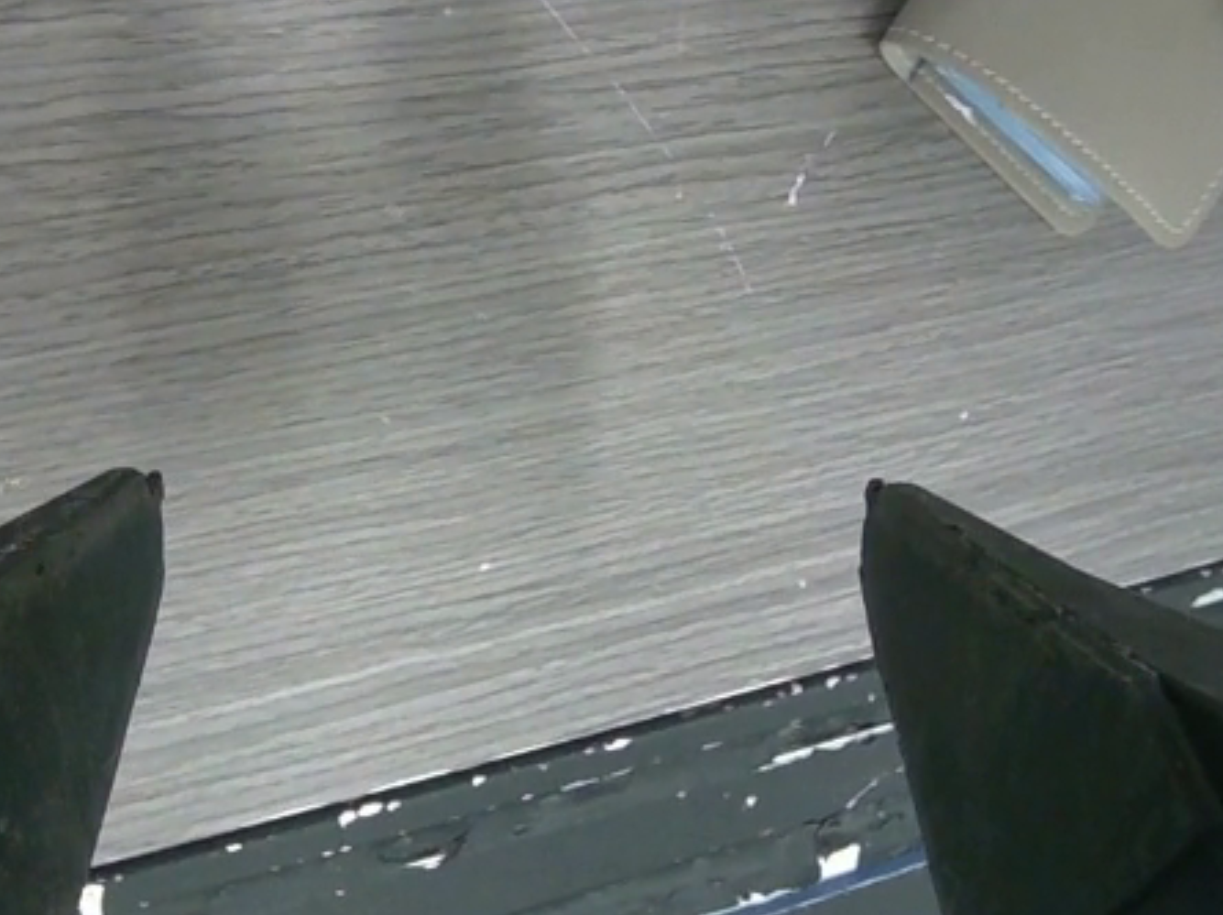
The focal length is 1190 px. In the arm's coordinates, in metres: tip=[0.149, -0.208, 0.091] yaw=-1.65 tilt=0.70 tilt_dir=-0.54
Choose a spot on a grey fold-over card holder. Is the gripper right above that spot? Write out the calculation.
Grey fold-over card holder: at (1114, 23)
Going straight down, the gripper lands at: (366, 362)
Offset right in the picture ≈ 0.140 m
Offset up in the picture ≈ 0.061 m
Picture right, in the arm's axes = (cos(yaw), sin(yaw)) = (cos(-1.65), sin(-1.65)) = (-0.079, -0.997)
Picture up, in the arm's axes = (-sin(yaw), cos(yaw)) = (0.997, -0.079)
Move = offset right * picture right + offset up * picture up = 0.140 * (-0.079, -0.997) + 0.061 * (0.997, -0.079) = (0.050, -0.144) m
New position = tip + move = (0.149, -0.208) + (0.050, -0.144) = (0.199, -0.352) m
Distance to move = sqrt(0.050^2 + (-0.144)^2) = 0.152 m
Lined up (within 0.02 m)? 0.152 >= 0.02, so no
